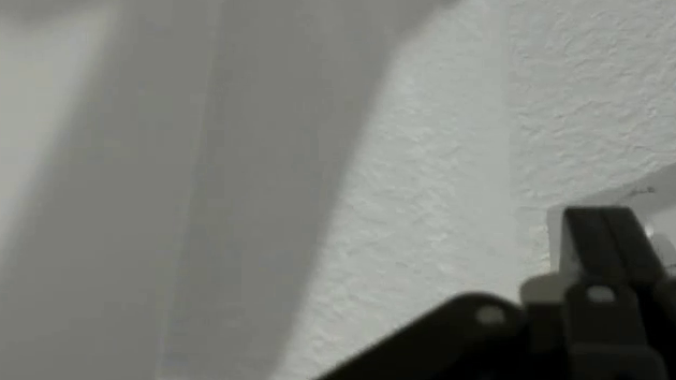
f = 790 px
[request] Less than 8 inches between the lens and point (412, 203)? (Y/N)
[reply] N
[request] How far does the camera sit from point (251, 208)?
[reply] 8.3 inches
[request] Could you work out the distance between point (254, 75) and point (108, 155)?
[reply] 2.2 inches
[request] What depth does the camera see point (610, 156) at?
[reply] 10.8 inches
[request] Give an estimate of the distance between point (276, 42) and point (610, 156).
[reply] 5.0 inches
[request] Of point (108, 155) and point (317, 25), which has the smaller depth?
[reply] point (108, 155)
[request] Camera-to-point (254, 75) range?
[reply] 8.9 inches
